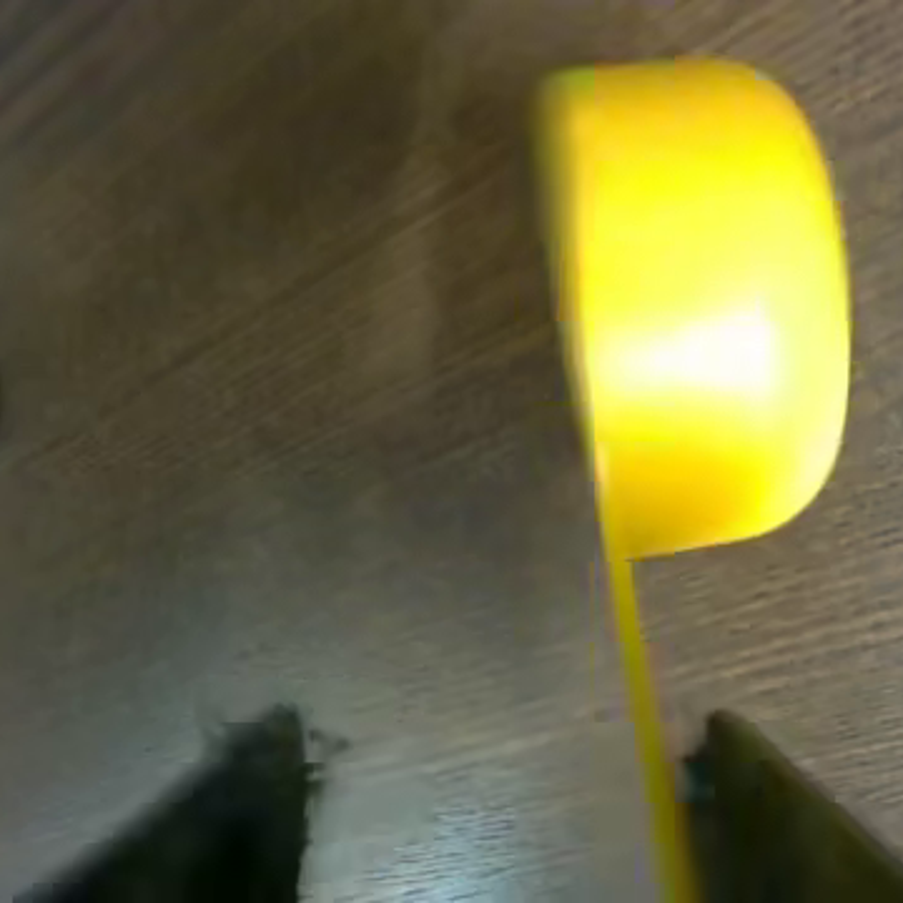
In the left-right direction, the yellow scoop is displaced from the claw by 0.022 m right.
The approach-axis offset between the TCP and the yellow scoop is 0.023 m.
